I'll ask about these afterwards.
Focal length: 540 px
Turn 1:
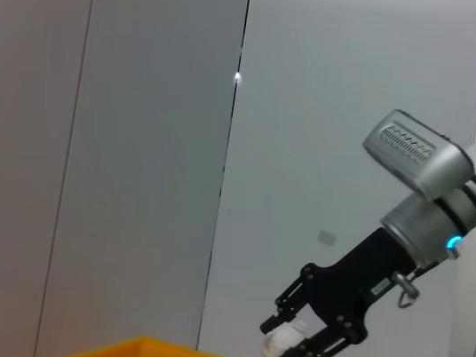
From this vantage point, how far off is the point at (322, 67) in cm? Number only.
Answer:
89.9
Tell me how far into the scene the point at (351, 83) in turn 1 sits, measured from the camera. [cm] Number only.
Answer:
88.3
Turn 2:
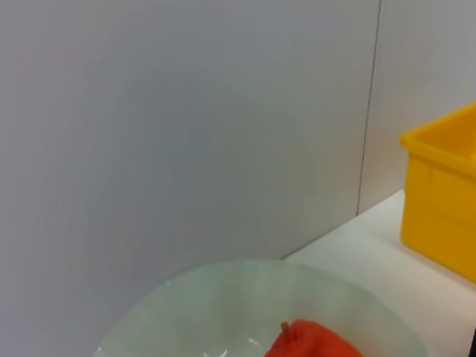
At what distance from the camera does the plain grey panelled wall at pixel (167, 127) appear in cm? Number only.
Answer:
38.3
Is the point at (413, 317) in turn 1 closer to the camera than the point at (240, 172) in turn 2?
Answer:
no
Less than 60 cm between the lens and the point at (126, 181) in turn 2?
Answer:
yes
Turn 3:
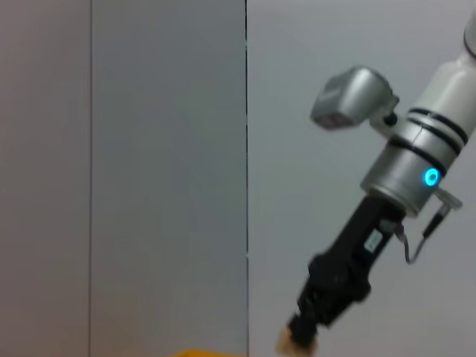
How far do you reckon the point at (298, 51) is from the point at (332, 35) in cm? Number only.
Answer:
6.2
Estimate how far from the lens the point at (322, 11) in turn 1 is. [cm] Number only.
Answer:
90.4
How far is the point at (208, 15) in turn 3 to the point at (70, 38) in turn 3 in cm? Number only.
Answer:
31.3
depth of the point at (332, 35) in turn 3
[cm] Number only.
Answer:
90.7
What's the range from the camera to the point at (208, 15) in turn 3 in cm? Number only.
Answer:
85.3
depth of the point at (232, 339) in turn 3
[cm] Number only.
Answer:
91.0
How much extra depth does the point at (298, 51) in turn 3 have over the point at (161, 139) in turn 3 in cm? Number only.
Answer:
19.1
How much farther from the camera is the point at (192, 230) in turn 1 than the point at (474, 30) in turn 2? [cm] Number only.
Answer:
24.7
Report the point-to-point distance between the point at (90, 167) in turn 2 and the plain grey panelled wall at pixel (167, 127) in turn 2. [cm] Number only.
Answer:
6.2
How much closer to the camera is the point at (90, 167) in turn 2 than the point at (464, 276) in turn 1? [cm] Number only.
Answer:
207.4
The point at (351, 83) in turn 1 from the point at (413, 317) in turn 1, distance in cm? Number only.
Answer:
38.2
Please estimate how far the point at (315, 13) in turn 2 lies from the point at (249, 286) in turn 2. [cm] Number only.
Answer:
22.7
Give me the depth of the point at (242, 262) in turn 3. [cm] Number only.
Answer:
94.5
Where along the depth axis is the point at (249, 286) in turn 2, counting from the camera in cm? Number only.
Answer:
43.7
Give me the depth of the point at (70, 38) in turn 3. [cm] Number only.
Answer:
59.0
